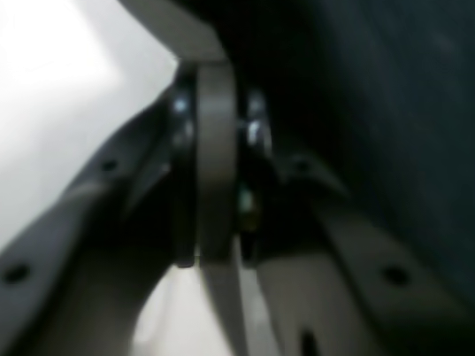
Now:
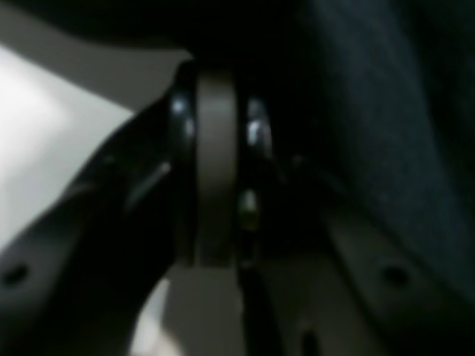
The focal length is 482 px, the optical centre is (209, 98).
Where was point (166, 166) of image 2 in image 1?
on the gripper
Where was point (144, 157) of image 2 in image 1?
on the gripper
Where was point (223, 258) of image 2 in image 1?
on the gripper
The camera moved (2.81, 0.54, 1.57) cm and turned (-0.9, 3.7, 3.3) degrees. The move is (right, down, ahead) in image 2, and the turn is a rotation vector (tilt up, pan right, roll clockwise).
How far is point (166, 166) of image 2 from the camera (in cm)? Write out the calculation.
Match in image 1: it moves with the camera, so can't triangulate
Depth by eye ≈ 8.8 cm
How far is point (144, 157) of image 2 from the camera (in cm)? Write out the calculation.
Match in image 1: it moves with the camera, so can't triangulate
Depth by eye ≈ 8.8 cm
